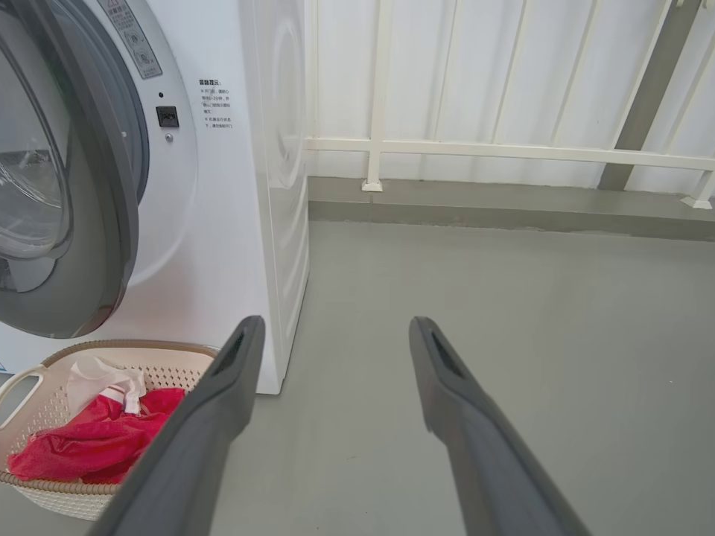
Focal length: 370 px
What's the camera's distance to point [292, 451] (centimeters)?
57 centimeters
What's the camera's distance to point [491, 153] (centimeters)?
136 centimeters
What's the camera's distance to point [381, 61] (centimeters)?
119 centimeters
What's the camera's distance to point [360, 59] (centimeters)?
128 centimeters
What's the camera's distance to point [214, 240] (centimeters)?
46 centimeters
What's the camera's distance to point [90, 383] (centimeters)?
54 centimeters
